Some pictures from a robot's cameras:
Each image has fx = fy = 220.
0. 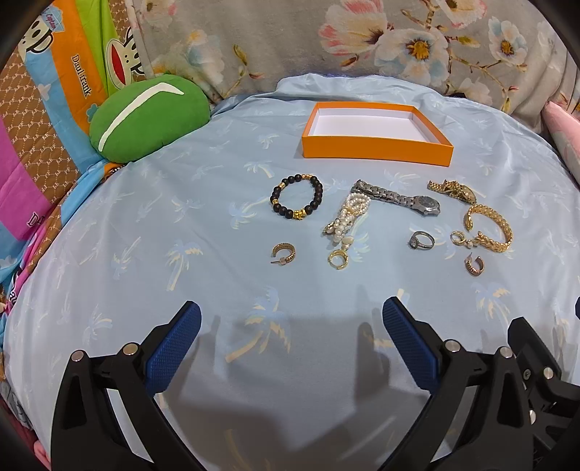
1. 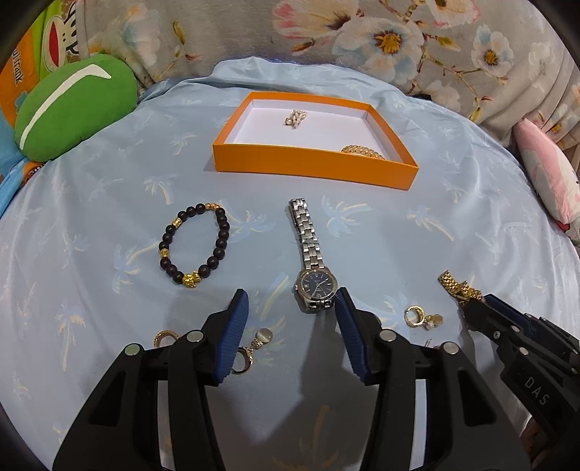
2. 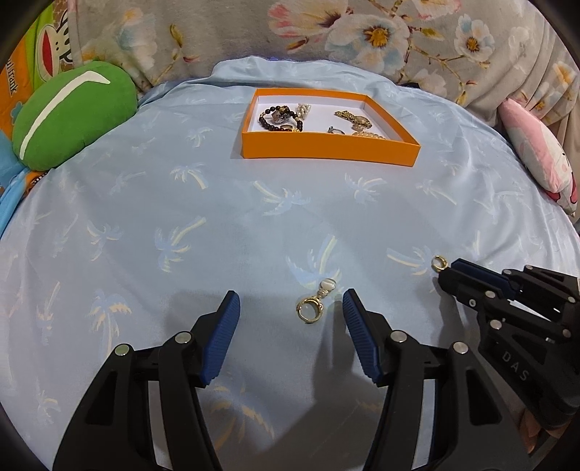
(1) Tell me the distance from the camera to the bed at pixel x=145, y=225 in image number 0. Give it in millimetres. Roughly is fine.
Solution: It's about 231 millimeters away.
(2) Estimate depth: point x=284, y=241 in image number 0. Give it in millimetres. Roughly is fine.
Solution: Approximately 183 millimeters.
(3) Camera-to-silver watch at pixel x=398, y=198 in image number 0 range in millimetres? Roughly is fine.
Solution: 197 millimeters, roughly.
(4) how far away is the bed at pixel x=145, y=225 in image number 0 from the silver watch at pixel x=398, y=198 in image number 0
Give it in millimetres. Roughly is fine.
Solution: Around 285 millimeters, point to point.
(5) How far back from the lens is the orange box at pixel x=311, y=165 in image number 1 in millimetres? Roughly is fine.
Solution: The orange box at pixel x=311, y=165 in image number 1 sits about 201 millimeters away.
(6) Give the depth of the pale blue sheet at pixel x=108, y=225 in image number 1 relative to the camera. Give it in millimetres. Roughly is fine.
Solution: Estimated at 153 millimeters.
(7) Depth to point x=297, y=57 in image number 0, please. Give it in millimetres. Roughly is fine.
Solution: Around 450 millimeters.
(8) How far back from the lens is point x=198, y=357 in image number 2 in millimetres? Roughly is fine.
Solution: It's about 68 millimeters away.
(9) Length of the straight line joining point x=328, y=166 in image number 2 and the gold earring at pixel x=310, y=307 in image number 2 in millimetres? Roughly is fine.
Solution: About 152 millimeters.
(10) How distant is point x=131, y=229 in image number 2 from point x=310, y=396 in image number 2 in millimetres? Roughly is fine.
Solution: ~181 millimeters
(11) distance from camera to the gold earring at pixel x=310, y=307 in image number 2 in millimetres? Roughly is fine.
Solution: Depth: 125 millimeters.
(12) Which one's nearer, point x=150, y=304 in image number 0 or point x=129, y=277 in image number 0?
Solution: Should be point x=150, y=304 in image number 0.
